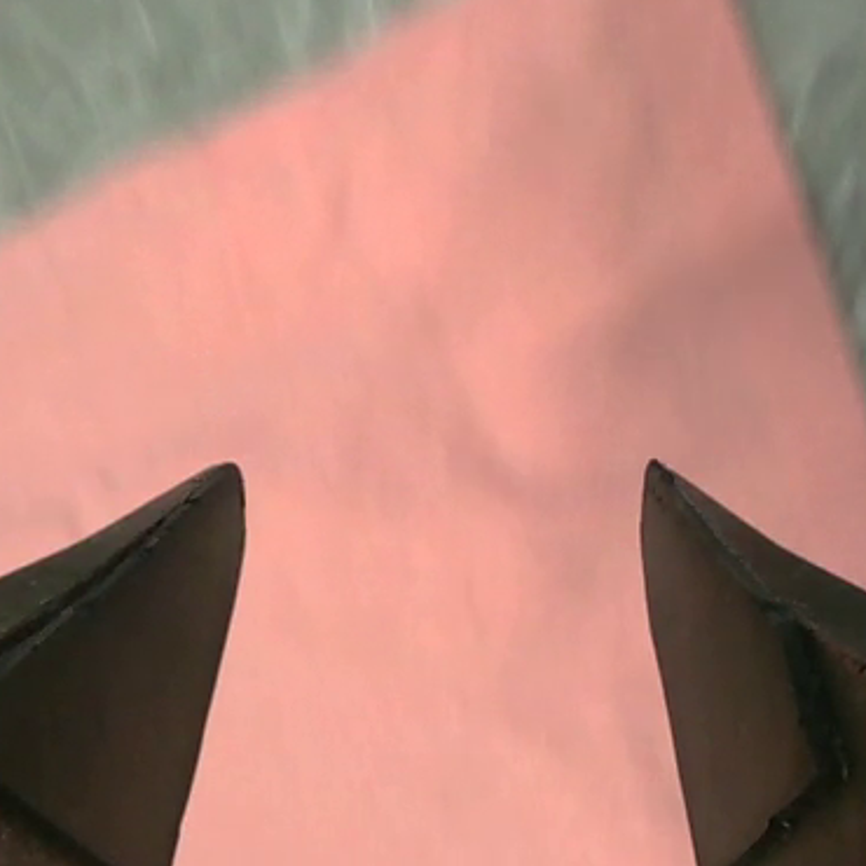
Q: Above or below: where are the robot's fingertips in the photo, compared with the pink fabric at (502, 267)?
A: below
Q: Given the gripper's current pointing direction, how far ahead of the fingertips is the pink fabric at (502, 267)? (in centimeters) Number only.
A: 9.7
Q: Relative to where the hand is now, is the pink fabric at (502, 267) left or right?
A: right
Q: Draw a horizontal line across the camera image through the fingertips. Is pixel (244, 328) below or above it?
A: above
